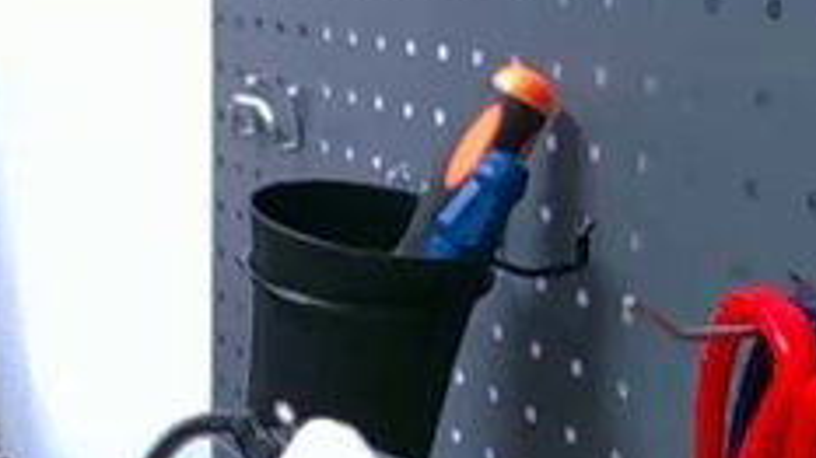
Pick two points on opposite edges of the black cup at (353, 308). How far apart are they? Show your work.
Physical span ~ 7.0 cm
Edges: (253, 275), (459, 344)
Span in the image = sqrt((459 - 253)**2 + (344 - 275)**2) = 217 px
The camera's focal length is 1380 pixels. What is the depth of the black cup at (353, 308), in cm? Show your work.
Distance = focal length * physical span / span in the image = 1380 * 7.0 / 217 = 44.5 cm
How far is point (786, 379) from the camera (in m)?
0.323
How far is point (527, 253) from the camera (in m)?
0.490
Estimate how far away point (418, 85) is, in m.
0.539
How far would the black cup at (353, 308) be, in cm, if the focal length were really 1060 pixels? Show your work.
Distance = focal length * physical span / span in the image = 1060 * 7.0 / 217 = 34.2 cm
